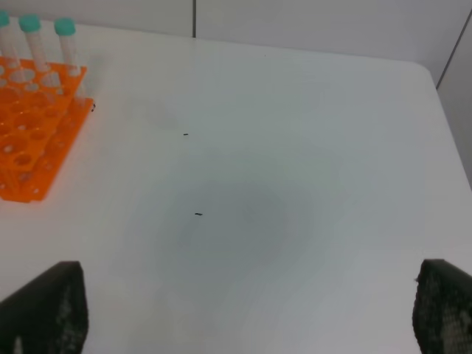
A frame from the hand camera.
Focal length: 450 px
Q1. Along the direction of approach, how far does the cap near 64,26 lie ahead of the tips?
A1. 413 mm

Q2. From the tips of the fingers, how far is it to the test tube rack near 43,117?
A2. 422 mm

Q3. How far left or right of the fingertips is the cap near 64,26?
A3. left by 174 mm

